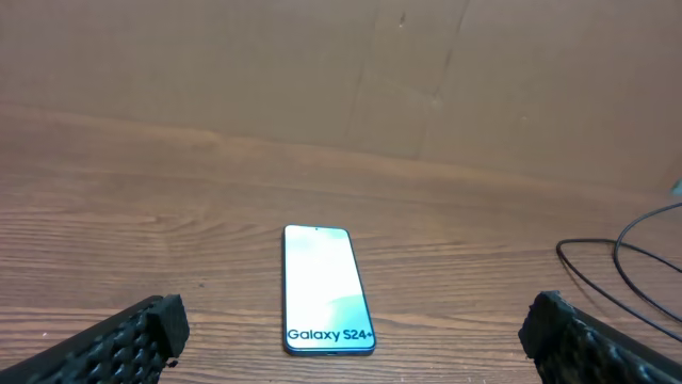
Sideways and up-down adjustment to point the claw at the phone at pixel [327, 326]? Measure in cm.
1.1 left, 15.1 down
